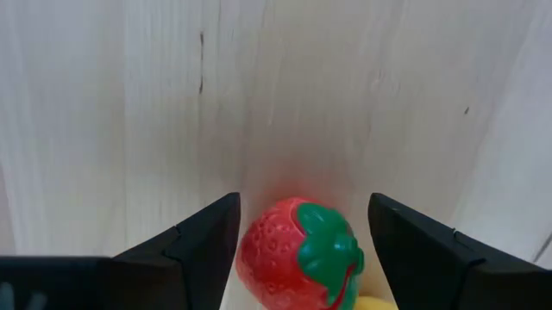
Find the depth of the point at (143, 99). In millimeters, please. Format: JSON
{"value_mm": 101}

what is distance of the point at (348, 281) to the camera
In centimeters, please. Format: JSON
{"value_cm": 9.4}

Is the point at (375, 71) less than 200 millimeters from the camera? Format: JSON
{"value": true}

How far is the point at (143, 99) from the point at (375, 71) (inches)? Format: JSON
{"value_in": 3.4}

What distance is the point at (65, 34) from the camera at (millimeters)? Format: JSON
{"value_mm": 92}

